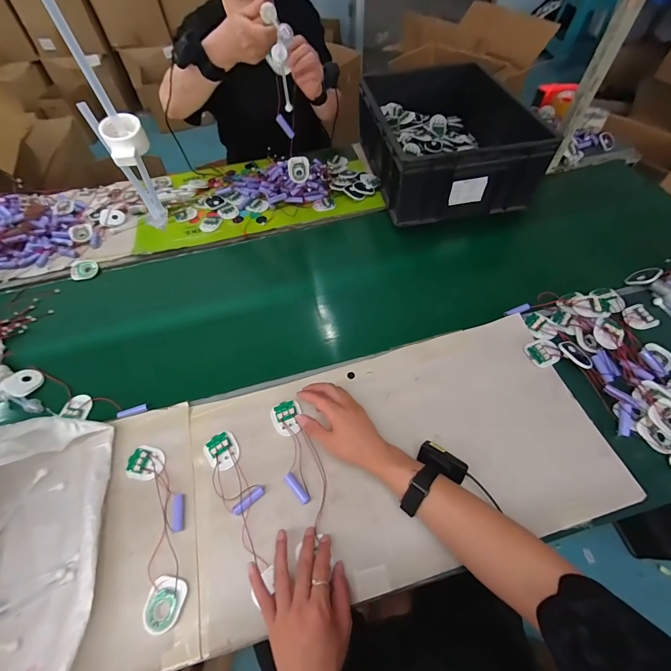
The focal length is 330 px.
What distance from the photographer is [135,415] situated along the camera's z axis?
56.7cm

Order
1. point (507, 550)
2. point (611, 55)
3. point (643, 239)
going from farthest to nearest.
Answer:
1. point (643, 239)
2. point (611, 55)
3. point (507, 550)

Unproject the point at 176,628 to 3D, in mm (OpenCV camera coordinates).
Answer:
(-205, 379, 429)

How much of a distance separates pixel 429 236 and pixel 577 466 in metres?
0.658

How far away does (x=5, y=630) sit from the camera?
1.434 ft

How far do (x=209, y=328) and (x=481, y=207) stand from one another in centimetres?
76.9

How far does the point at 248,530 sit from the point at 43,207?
1.021 meters

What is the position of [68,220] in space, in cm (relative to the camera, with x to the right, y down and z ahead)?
(-71.9, -30.9, 89.2)

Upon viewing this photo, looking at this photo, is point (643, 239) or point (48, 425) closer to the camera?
point (48, 425)

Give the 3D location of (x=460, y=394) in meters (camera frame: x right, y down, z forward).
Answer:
(0.219, 0.103, 0.581)

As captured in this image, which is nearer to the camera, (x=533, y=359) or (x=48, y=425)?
(x=48, y=425)

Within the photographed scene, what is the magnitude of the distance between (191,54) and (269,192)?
0.319 metres

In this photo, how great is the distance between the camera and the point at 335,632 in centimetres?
38.1

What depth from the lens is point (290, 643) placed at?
36.9cm

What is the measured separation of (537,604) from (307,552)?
267mm

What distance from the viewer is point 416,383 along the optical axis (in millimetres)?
591

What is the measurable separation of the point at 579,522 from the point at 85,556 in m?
0.691

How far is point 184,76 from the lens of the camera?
2.267 feet

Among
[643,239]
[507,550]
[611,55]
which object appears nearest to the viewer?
[507,550]

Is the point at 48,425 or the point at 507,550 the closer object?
the point at 507,550

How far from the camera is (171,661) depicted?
0.414 m

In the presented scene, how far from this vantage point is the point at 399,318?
1112 millimetres

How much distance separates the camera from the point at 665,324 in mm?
635
